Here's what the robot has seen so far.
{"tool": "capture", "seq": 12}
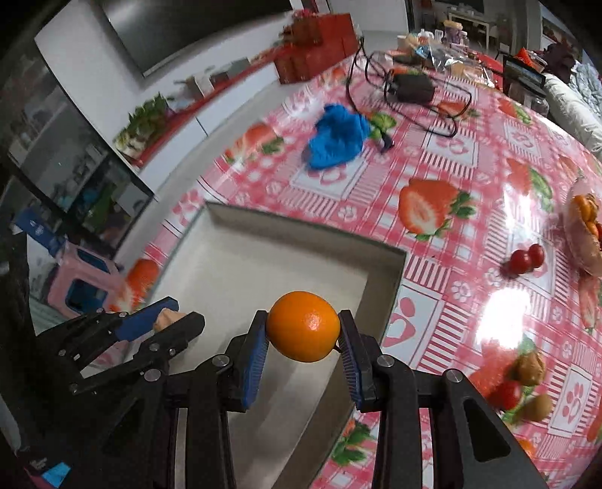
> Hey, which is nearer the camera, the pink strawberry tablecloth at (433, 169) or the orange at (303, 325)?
orange
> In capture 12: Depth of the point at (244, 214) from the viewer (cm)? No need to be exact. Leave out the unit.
22
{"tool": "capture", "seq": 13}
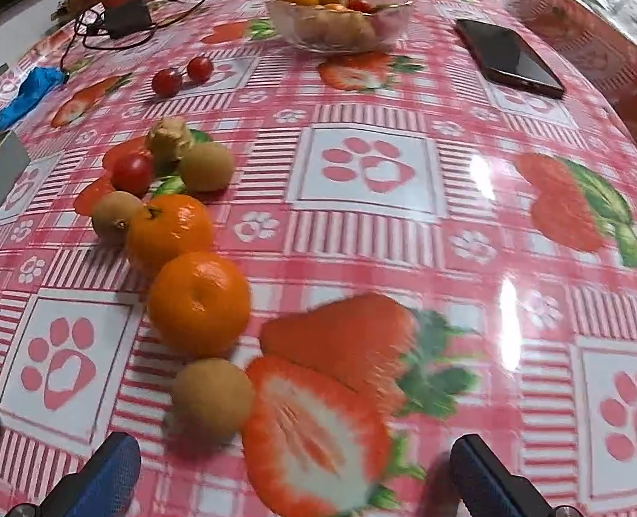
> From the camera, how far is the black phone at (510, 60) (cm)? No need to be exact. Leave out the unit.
27
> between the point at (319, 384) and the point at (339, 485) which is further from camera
point at (319, 384)
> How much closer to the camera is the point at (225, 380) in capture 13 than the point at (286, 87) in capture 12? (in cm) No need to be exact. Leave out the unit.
150
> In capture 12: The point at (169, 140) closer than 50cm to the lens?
Nope.
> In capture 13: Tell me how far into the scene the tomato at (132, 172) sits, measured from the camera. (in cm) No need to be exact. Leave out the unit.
17
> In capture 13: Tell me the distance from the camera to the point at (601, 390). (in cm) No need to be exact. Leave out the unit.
11
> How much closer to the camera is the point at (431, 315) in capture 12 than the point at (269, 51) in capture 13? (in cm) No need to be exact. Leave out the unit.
13
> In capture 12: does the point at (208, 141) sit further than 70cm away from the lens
Yep.
